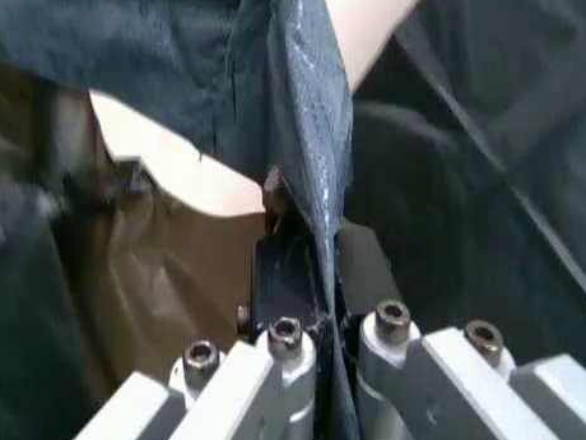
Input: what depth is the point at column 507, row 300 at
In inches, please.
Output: Roughly 9.2 in.
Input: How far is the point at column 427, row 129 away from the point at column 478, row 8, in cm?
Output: 5.9 cm
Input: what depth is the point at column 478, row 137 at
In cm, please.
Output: That's 23.8 cm.
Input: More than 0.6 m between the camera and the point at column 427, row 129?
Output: no
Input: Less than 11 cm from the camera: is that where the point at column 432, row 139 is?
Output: no
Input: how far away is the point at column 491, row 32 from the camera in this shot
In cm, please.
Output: About 24.1 cm.
